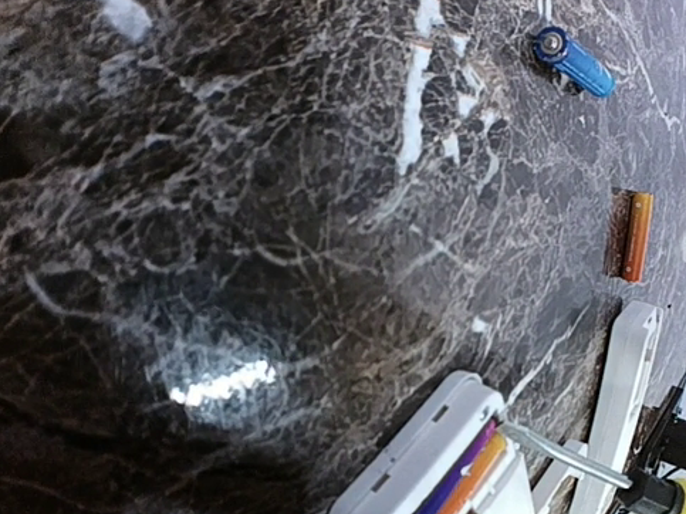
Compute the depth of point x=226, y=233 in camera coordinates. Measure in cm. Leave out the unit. 7.0
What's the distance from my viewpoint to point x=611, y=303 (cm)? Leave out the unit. 20.8
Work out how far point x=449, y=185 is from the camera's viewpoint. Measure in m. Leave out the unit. 0.103
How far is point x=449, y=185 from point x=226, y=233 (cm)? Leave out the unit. 5.3
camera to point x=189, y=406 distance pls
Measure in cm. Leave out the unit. 7.0
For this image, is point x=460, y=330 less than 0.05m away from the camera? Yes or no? No.
